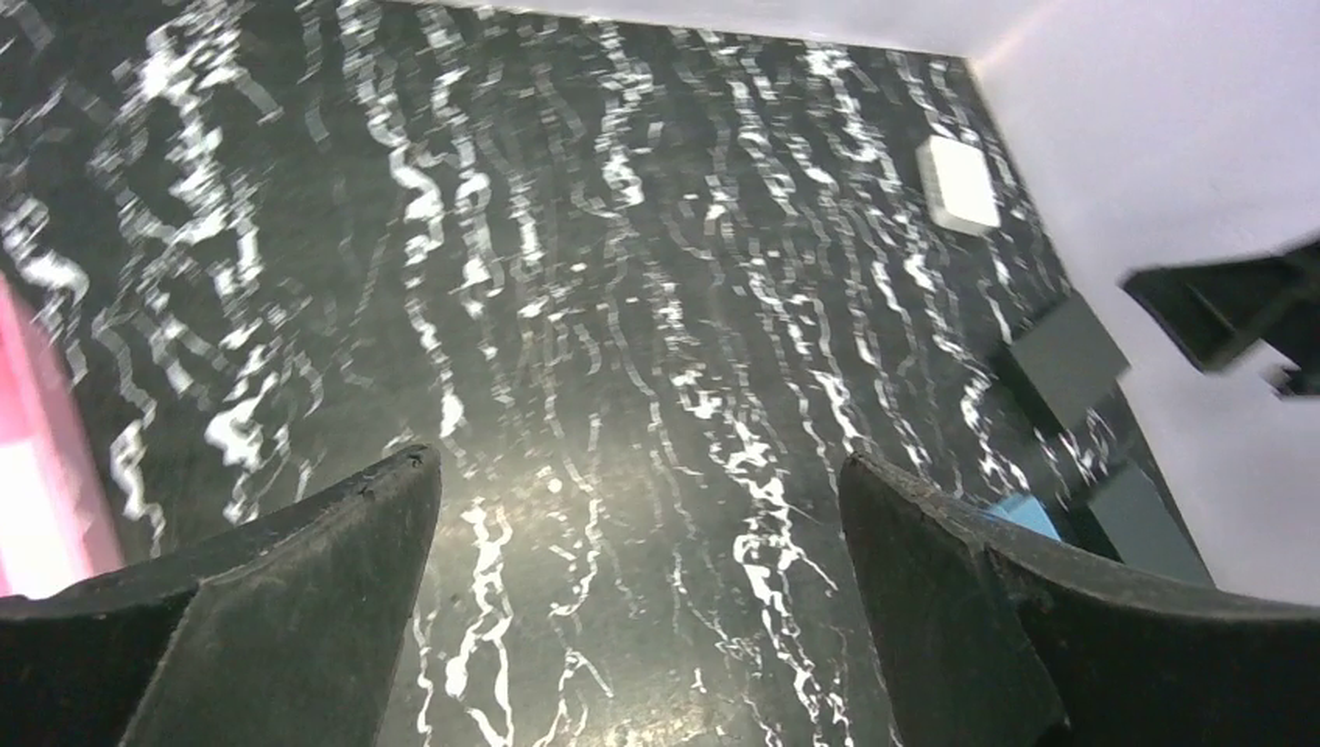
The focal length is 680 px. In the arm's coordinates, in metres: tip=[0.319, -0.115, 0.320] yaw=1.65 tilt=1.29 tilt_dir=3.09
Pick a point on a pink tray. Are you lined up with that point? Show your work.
Pink tray: pixel (56, 533)
Going straight down, the gripper lands at: (444, 580)
Error right in the picture ≈ -0.179 m
Error up in the picture ≈ 0.008 m
Picture right, in the arm's axes = (cos(yaw), sin(yaw)) = (cos(1.65), sin(1.65)) = (-0.079, 0.997)
Picture up, in the arm's axes = (-sin(yaw), cos(yaw)) = (-0.997, -0.079)
Move = error right × picture right + error up × picture up = -0.179 × (-0.079, 0.997) + 0.008 × (-0.997, -0.079) = (0.006, -0.179) m
Target = tip + move = (0.319, -0.115) + (0.006, -0.179) = (0.325, -0.294) m
Distance to move = √(0.006² + (-0.179)²) = 0.179 m
Lined up (within 0.02 m)? 0.179 ≥ 0.02, so no
